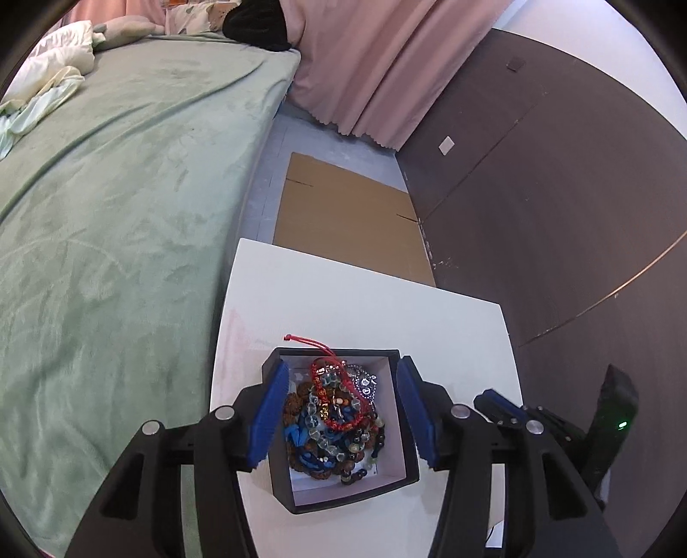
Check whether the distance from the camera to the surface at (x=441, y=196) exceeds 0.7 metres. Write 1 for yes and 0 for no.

1

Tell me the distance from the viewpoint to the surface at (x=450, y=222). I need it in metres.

I'd say 1.074 metres.

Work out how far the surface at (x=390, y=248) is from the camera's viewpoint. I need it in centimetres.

Approximately 109.0 centimetres.

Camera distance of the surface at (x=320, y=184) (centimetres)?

Somewhere near 111.5 centimetres.

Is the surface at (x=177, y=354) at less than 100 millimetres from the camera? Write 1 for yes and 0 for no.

0

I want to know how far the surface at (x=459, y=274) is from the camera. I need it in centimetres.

The camera is 98.7 centimetres from the surface at (x=459, y=274).

